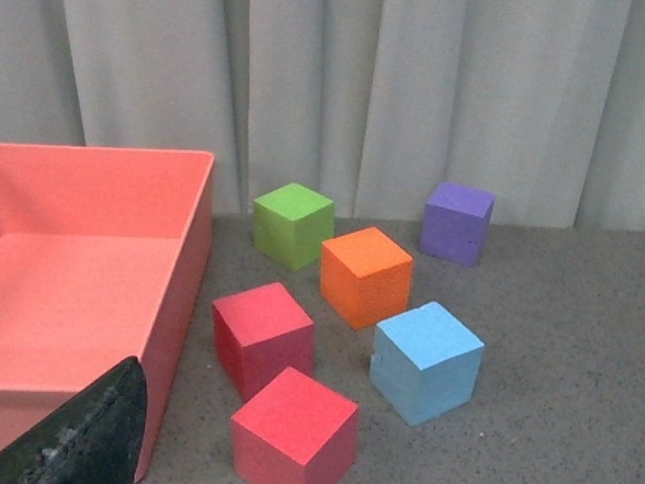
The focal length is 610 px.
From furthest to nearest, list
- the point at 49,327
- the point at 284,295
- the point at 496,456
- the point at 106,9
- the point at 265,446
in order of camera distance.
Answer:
the point at 106,9 > the point at 49,327 > the point at 284,295 > the point at 496,456 > the point at 265,446

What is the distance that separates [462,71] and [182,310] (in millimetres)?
388

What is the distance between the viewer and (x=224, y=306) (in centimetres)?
47.1

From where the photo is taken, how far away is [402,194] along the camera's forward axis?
2.321 feet

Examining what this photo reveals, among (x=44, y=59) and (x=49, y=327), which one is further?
(x=44, y=59)

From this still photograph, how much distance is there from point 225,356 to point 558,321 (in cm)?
31.7

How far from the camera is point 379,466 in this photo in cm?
41.7

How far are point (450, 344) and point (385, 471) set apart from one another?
0.336 ft

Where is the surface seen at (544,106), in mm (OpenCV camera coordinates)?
(238, -144, 644)

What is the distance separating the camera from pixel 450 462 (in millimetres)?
422

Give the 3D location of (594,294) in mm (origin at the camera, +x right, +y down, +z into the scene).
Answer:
(282, 54, 613)

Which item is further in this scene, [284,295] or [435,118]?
[435,118]

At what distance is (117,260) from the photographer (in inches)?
24.58

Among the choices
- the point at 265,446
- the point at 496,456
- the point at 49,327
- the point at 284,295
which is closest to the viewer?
the point at 265,446

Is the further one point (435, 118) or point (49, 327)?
point (435, 118)

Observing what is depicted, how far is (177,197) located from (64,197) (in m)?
0.118

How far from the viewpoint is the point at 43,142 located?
0.690 m

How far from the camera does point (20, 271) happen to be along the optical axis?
0.601 meters

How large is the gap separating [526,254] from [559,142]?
5.08 inches

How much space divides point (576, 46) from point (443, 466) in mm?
437

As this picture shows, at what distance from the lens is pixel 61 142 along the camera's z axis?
0.698 m

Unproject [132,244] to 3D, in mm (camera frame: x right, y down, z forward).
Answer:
(-204, 3, 654)

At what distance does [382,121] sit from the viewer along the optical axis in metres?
0.655
